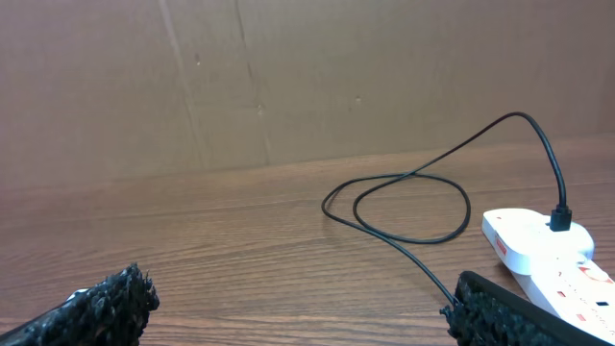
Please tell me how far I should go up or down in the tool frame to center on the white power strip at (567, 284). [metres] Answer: down by 0.125 m
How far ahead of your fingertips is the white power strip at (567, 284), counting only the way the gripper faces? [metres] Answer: roughly 0.128 m
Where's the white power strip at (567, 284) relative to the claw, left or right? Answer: right
